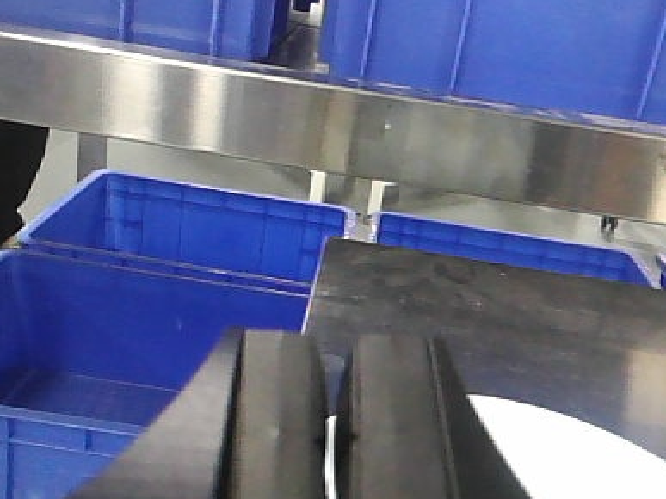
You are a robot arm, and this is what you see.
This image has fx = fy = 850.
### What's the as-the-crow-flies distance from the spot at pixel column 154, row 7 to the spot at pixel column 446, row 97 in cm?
21.5cm.

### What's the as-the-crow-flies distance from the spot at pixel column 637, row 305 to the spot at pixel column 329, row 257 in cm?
20.3cm.

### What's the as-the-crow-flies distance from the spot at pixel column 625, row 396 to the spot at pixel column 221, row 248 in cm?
98.3cm.

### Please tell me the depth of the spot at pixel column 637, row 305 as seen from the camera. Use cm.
56.8cm.

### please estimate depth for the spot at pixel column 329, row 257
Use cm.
56.9cm.

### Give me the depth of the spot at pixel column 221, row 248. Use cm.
137.8cm.

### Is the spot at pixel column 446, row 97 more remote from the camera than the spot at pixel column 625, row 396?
Yes.

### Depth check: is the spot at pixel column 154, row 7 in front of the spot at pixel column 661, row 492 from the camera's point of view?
No.

